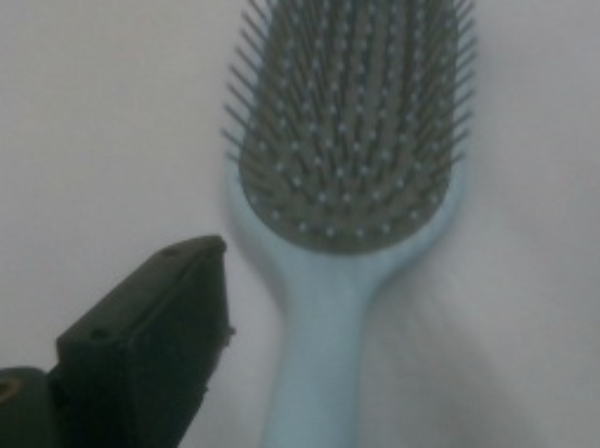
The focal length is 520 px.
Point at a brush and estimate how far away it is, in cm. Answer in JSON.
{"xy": [331, 234], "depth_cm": 15.1}
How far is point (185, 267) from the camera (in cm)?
8.2
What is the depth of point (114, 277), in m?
0.158
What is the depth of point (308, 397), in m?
0.142
